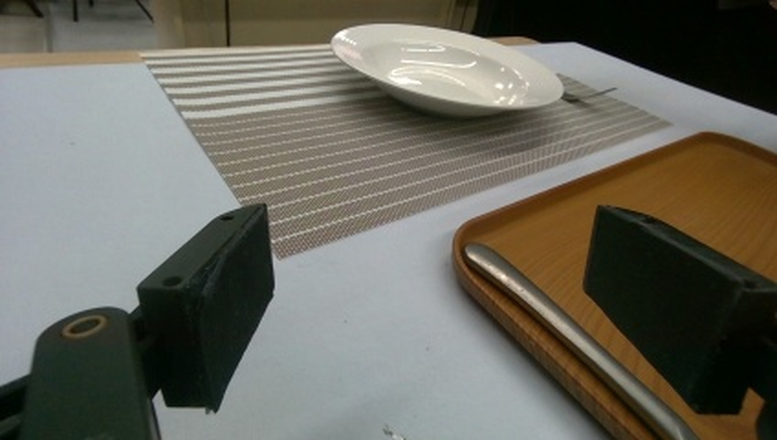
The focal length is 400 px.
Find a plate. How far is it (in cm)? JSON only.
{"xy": [446, 70], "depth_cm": 42.1}
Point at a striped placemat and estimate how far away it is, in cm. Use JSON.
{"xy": [319, 149], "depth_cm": 27.3}
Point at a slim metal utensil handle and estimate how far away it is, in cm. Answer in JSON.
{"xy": [486, 261], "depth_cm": 19.4}
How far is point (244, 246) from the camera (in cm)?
8.0
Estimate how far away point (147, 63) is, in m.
0.344
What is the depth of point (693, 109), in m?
0.486
